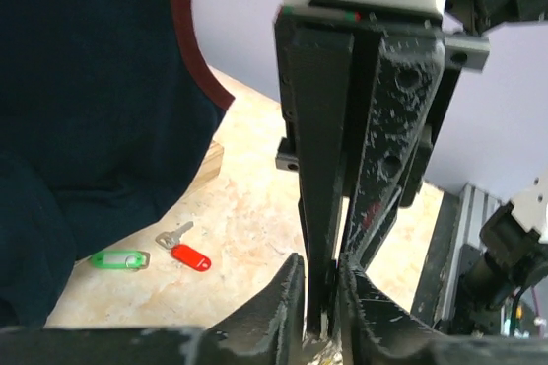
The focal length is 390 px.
- the silver key side relative to gripper (left/right): left
- the green tag at x=105, y=259 forward offset from the fingertips along the approach axis: 5.4 inches
- the red tag at x=182, y=253 from gripper fingertips: 13.0 inches
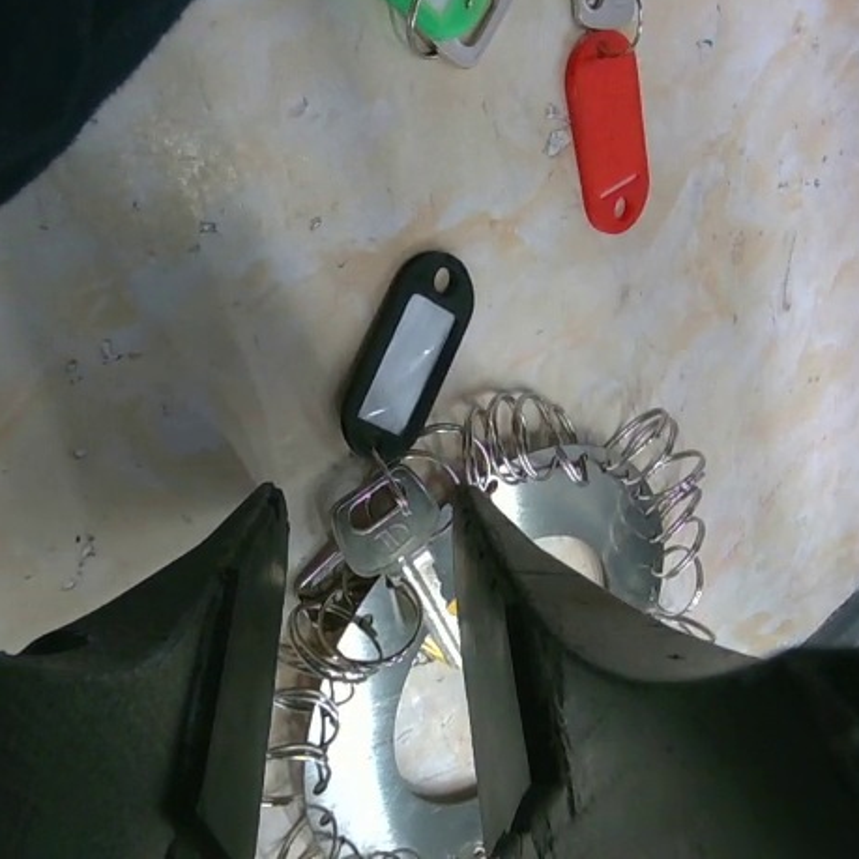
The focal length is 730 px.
- the green tag side relative to gripper (left/right): right
- the red-tagged key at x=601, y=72 forward offset from the fingertips along the approach axis: 3.4 inches
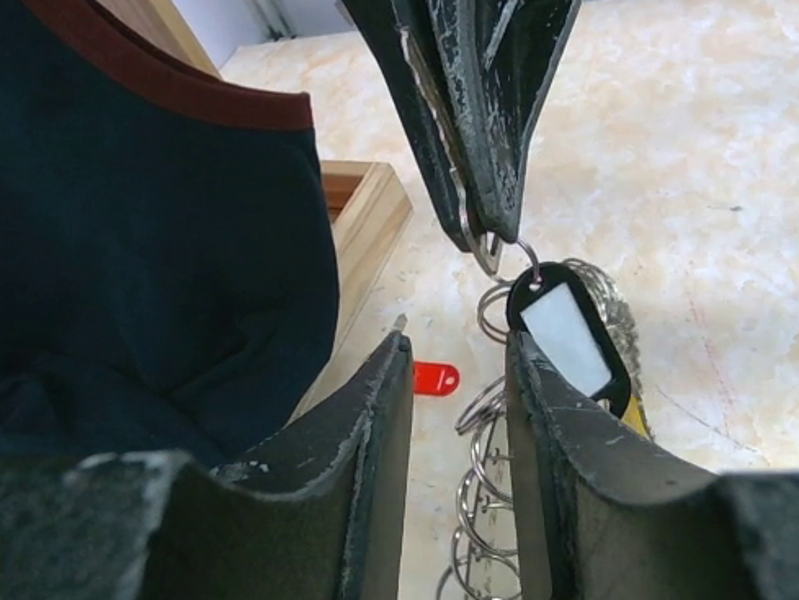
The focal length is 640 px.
- the red-tagged key side relative to gripper (left/right): left
- the red-tagged key forward offset from the fingertips along the approach axis: 5.0 inches
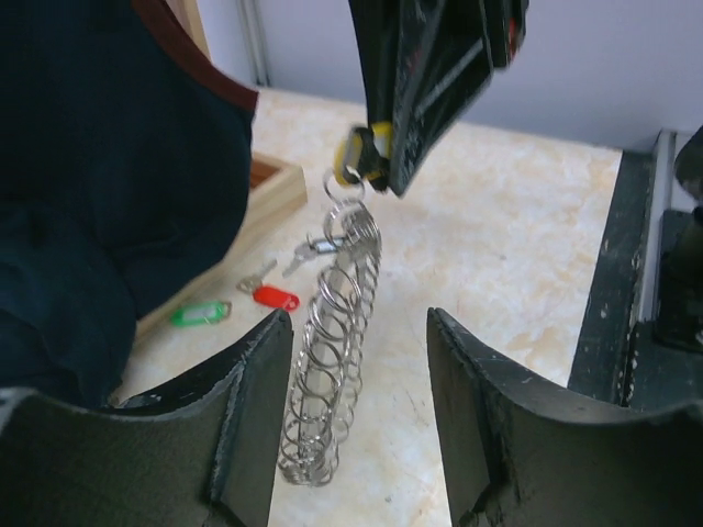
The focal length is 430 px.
- the green-tagged key at x=211, y=312 side relative to gripper (left/right): left
- the green-tagged key at x=211, y=312 forward offset from the fingertips along the approach axis: 5.6 inches
